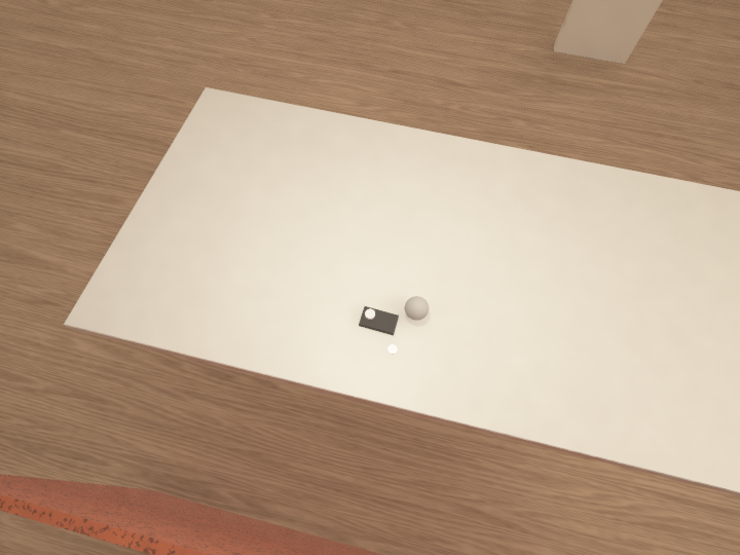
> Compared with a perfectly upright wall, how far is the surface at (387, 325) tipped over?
89°
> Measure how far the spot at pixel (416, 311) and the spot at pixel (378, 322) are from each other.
9.4cm
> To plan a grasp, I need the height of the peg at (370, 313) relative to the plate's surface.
0.9cm
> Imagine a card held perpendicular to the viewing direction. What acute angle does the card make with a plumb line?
62°
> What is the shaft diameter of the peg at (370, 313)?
2.4cm
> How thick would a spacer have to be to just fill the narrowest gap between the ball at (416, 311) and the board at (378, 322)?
1.7cm
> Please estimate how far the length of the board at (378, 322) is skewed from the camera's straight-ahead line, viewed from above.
77°
